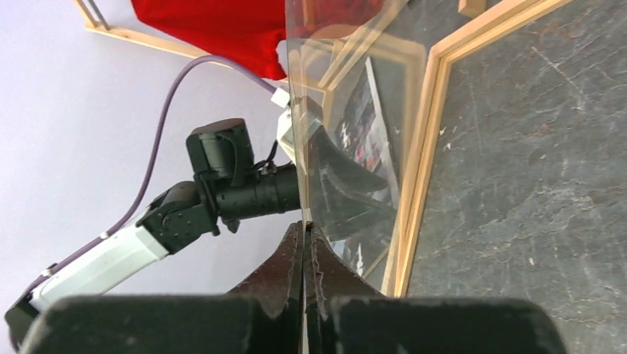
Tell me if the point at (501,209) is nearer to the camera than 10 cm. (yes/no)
No.
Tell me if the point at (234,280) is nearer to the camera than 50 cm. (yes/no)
No.
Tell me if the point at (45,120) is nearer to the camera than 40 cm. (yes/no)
No.
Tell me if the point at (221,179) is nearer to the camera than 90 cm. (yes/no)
Yes.
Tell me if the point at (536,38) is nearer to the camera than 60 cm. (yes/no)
Yes.
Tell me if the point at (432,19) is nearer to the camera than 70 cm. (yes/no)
Yes.
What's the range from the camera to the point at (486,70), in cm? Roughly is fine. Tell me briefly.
Seen from the camera, the point at (486,70) lies at a depth of 35 cm.
